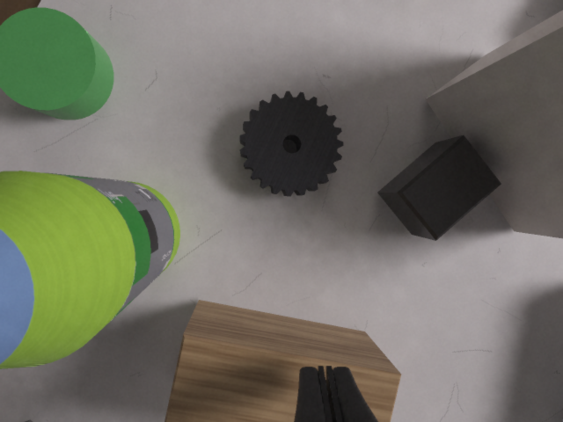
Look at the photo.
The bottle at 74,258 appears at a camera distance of 8.0 centimeters.
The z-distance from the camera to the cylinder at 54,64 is 14.7 centimeters.
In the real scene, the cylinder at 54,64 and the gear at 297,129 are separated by 9.4 centimeters, point to point.
